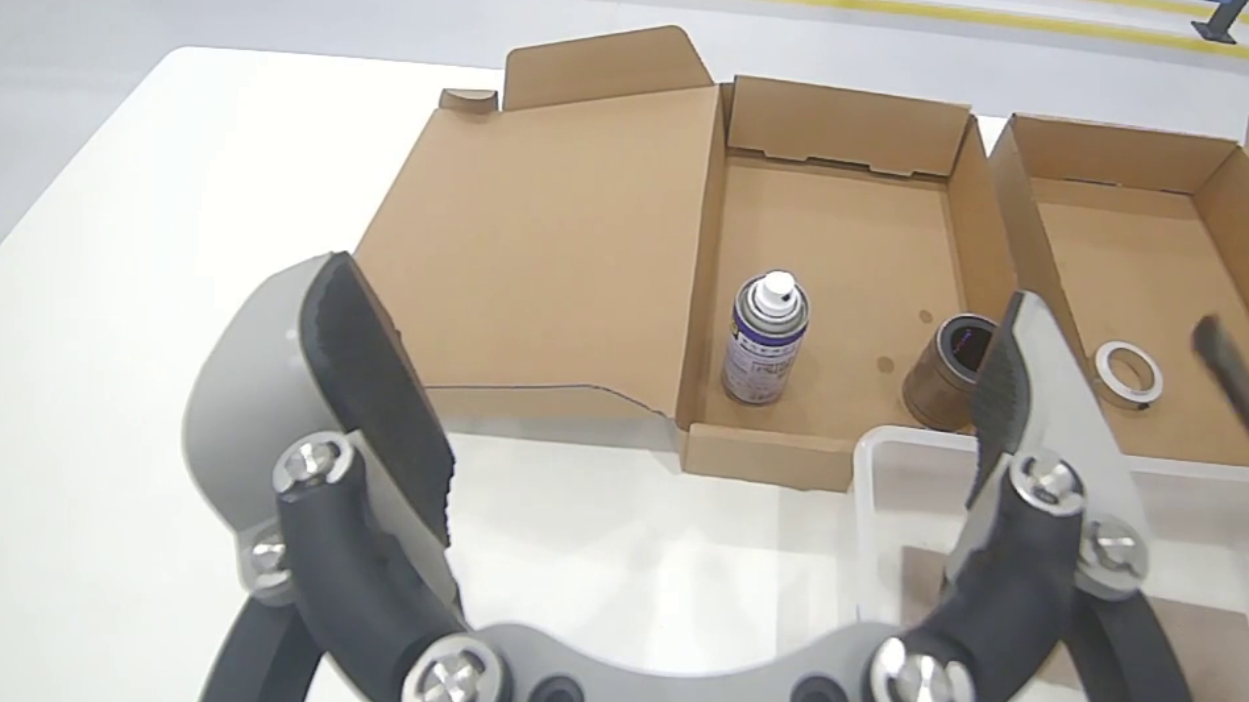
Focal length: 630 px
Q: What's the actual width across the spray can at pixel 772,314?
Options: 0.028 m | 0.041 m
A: 0.041 m
